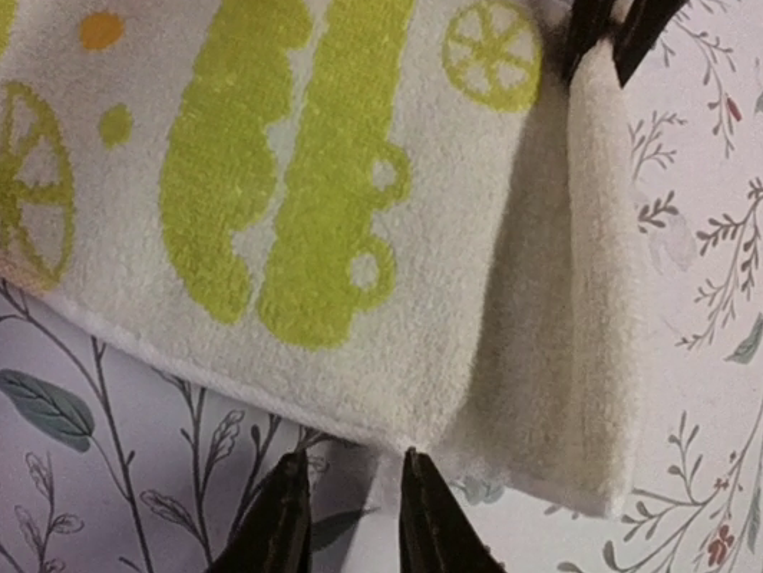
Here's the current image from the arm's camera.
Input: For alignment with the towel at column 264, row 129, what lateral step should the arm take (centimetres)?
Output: With respect to the gripper tips, the lateral displacement of the towel at column 264, row 129 is 2.0 cm left.
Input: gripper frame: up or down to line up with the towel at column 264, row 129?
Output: In the gripper's frame, the vertical direction toward the towel at column 264, row 129 is up.
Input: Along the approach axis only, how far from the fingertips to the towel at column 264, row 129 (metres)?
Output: The fingertips would draw even with the towel at column 264, row 129 after a forward move of 0.039 m.
